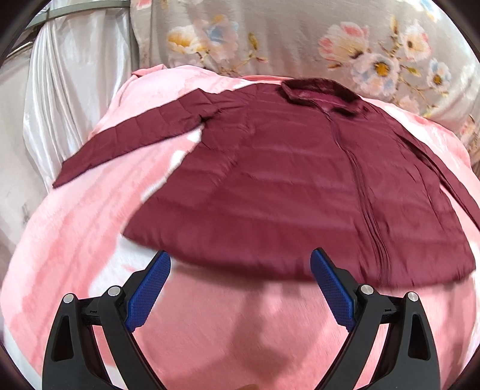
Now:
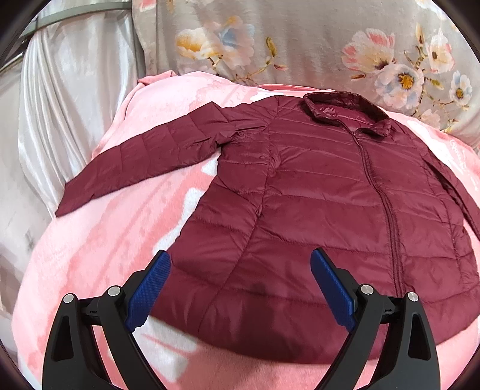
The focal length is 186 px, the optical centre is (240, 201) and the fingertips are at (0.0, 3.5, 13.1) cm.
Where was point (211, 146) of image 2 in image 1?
[196, 120]
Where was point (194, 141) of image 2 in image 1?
[182, 118]
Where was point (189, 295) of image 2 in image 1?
[167, 219]
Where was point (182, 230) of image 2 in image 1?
[168, 178]
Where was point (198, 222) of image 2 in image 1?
[181, 172]
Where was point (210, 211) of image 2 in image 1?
[192, 162]
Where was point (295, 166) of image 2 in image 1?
[269, 134]
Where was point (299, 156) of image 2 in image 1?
[273, 127]
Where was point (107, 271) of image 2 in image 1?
[98, 218]
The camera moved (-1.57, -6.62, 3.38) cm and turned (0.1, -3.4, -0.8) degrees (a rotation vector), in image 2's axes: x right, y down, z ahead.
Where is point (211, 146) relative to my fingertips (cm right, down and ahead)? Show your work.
Same point in image 1: (196, 120)
Lens distortion: too large to triangulate
Depth by eye ≈ 30.7 cm
Right of the camera ≈ -5.0 cm
Down from the camera ≈ -9.4 cm
From the fingertips = (right, down, depth) − fingertips = (-5.0, -9.4, 30.7) − (0.0, 3.5, 13.1) = (-5.0, -12.9, 17.6) cm
Between the fingers? no
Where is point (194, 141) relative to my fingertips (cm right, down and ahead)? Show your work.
Same point in image 1: (182, 118)
Lens distortion: too large to triangulate
Depth by eye ≈ 33.3 cm
Right of the camera ≈ -8.8 cm
Down from the camera ≈ -11.4 cm
From the fingertips = (right, down, depth) − fingertips = (-8.8, -11.4, 33.3) − (0.0, 3.5, 13.1) = (-8.8, -14.9, 20.2) cm
Between the fingers? no
